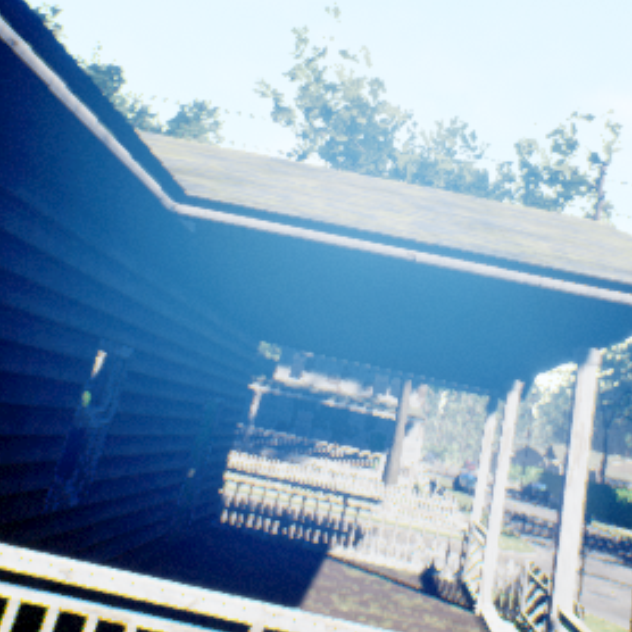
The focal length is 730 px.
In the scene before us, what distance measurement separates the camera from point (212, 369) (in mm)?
12496

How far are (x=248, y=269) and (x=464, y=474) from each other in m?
58.5

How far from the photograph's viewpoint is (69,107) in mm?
3502

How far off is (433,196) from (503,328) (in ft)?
7.95

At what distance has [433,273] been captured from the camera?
5.86 meters

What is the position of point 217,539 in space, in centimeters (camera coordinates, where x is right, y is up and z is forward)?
(-157, -365, 1406)

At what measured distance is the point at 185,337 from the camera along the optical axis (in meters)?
10.6

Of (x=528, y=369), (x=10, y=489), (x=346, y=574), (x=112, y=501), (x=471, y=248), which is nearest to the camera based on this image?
(x=471, y=248)

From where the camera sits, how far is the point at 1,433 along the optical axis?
6.45 m

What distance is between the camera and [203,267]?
810 centimetres

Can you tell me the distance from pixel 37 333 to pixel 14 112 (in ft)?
8.78

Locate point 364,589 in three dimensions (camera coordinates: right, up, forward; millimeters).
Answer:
(858, -4007, 12294)

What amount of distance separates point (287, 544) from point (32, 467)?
856 cm

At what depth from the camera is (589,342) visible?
7323 millimetres

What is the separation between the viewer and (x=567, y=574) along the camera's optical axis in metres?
7.42

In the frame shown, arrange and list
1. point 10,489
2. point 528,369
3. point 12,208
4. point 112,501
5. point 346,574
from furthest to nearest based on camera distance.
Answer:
point 346,574 > point 528,369 > point 112,501 > point 10,489 > point 12,208

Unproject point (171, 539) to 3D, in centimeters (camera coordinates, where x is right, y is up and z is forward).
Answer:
(-213, -331, 1288)

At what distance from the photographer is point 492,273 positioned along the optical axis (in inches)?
192

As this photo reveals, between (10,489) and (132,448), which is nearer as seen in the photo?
(10,489)

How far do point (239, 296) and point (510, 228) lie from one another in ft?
13.4

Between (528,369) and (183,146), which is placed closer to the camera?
(183,146)

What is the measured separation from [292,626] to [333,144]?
35.4 meters

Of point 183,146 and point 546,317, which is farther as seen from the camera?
point 183,146
